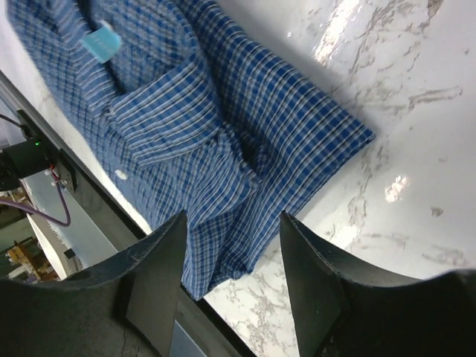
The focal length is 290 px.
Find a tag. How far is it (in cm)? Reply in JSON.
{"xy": [103, 42], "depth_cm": 18.8}
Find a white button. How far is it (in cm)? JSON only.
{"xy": [120, 172], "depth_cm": 27.6}
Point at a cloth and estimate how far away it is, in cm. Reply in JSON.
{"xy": [212, 129], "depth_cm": 17.0}
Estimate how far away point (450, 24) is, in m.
0.109
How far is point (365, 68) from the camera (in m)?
0.134
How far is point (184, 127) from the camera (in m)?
0.173
